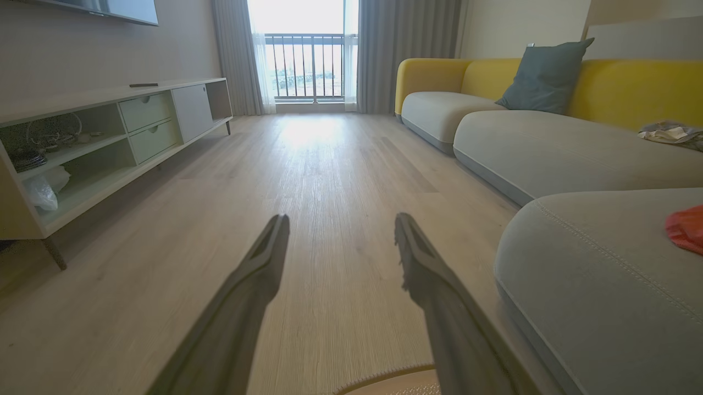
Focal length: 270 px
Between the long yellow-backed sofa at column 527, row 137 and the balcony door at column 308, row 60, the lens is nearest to the long yellow-backed sofa.
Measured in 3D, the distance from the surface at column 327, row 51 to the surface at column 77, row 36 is two hundred sixty-nine centimetres.
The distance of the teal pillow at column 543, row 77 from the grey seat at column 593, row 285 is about one hundred sixty-one centimetres.
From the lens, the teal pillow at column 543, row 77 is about one hundred fifty-seven centimetres away.
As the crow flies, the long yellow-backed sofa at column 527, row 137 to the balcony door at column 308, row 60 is three hundred eight centimetres.
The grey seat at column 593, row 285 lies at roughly forty-three centimetres from the camera.
